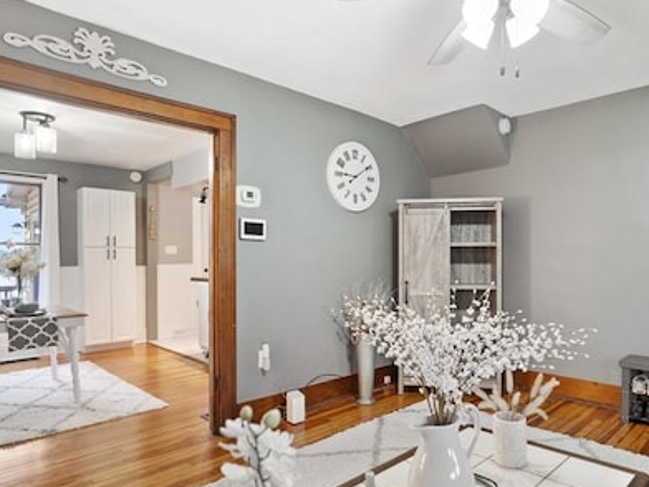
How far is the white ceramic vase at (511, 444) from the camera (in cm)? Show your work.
Edges: (508, 416), (509, 468)
Actual size: about 18.3 cm
Size in the image = sqrt((509 - 508)^2 + (468 - 416)^2) = 52 px
Focal length: about 450 px
Distance from the camera = focal length * actual size / size in the image = 450 * 18.3 / 52 = 158.4 cm
